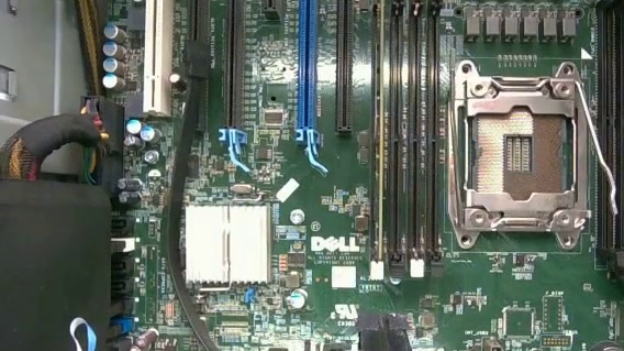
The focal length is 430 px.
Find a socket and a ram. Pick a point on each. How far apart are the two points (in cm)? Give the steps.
Socket: at (519, 152), depth ≈ 23.6 cm
Ram: at (381, 113), depth ≈ 23.6 cm
Offset across the image ≈ 7.8 cm
Depth offset = 23.6 - 23.6 = 0.0 cm
Straight-line distance = sqrt(offset across the image^2 + depth offset^2) = sqrt(7.8^2 + 0.0^2) = 7.8 cm
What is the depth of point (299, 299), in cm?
23.7
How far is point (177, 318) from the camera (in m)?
0.241
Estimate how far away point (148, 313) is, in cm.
24.1
